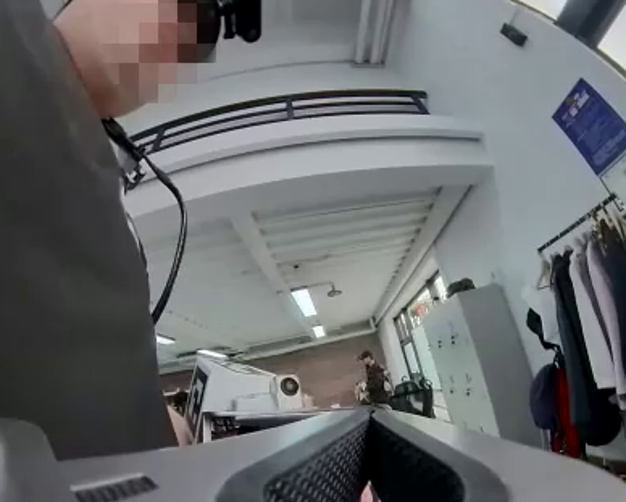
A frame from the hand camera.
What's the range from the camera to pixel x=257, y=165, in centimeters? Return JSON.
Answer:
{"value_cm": 165.2}
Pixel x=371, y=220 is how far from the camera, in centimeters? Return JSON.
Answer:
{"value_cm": 254.5}
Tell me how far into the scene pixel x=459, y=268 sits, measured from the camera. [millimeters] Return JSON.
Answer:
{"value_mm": 2190}
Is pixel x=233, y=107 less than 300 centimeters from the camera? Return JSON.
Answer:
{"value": true}
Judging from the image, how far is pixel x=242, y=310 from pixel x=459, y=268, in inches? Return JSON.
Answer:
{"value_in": 131.1}
